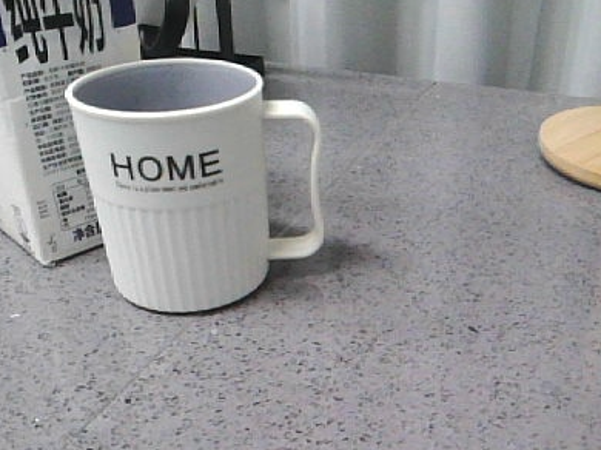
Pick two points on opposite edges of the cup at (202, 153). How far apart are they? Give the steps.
Physical size ≈ 11.7 cm
Edge pixels: (178, 57), (240, 299)
Apparent size = √((240 − 178)² + (299 − 57)²) = 250 px
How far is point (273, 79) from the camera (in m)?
0.654
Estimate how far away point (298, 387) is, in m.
0.311
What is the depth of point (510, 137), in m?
0.550
